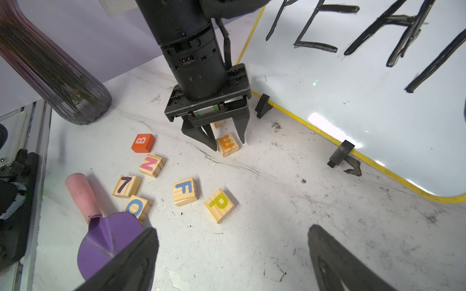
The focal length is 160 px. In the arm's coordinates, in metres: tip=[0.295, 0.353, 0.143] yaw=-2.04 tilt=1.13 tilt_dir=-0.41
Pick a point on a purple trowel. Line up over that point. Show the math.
Purple trowel: at (114, 230)
Spot straight below the gripper: (244, 257)
Gap right in the image ~ -0.162 m
Gap up in the image ~ 0.023 m
Image right, in the arm's axes = (cos(yaw), sin(yaw)) = (cos(-2.04), sin(-2.04)) = (-0.452, -0.892)
Image up, in the arm's axes = (-sin(yaw), cos(yaw)) = (0.892, -0.452)
Move = gap right * image right + gap up * image up = -0.162 * (-0.452, -0.892) + 0.023 * (0.892, -0.452) = (0.094, 0.134) m
Target = tip + move = (0.295, 0.353) + (0.094, 0.134) = (0.389, 0.487) m
Length of the move = sqrt(0.094**2 + 0.134**2) = 0.164 m
Lined up before the move (within 0.02 m)? 0.164 >= 0.02, so no
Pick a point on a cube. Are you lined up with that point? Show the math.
Cube: at (127, 187)
Spot straight below the gripper: (244, 257)
Gap right in the image ~ -0.174 m
Gap up in the image ~ 0.082 m
Image right, in the arm's axes = (cos(yaw), sin(yaw)) = (cos(-2.04), sin(-2.04)) = (-0.452, -0.892)
Image up, in the arm's axes = (-sin(yaw), cos(yaw)) = (0.892, -0.452)
Move = gap right * image right + gap up * image up = -0.174 * (-0.452, -0.892) + 0.082 * (0.892, -0.452) = (0.152, 0.118) m
Target = tip + move = (0.295, 0.353) + (0.152, 0.118) = (0.447, 0.471) m
Length of the move = sqrt(0.152**2 + 0.118**2) = 0.192 m
Lined up (within 0.02 m)? 0.192 >= 0.02, so no
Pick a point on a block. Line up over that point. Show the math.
Block: at (219, 205)
Spot straight below the gripper: (244, 257)
Gap right in the image ~ -0.029 m
Gap up in the image ~ 0.051 m
Image right, in the arm's axes = (cos(yaw), sin(yaw)) = (cos(-2.04), sin(-2.04)) = (-0.452, -0.892)
Image up, in the arm's axes = (-sin(yaw), cos(yaw)) = (0.892, -0.452)
Move = gap right * image right + gap up * image up = -0.029 * (-0.452, -0.892) + 0.051 * (0.892, -0.452) = (0.059, 0.003) m
Target = tip + move = (0.295, 0.353) + (0.059, 0.003) = (0.354, 0.356) m
Length of the move = sqrt(0.059**2 + 0.003**2) = 0.059 m
Lined up before the move (within 0.02 m)? 0.059 >= 0.02, so no
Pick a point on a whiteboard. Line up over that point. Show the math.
Whiteboard: at (340, 91)
Spot straight below the gripper: (244, 257)
Gap right in the image ~ 0.146 m
Gap up in the image ~ 0.172 m
Image right, in the arm's axes = (cos(yaw), sin(yaw)) = (cos(-2.04), sin(-2.04)) = (-0.452, -0.892)
Image up, in the arm's axes = (-sin(yaw), cos(yaw)) = (0.892, -0.452)
Move = gap right * image right + gap up * image up = 0.146 * (-0.452, -0.892) + 0.172 * (0.892, -0.452) = (0.087, -0.208) m
Target = tip + move = (0.295, 0.353) + (0.087, -0.208) = (0.382, 0.145) m
Length of the move = sqrt(0.087**2 + (-0.208)**2) = 0.225 m
Lined up before the move (within 0.02 m)? 0.225 >= 0.02, so no
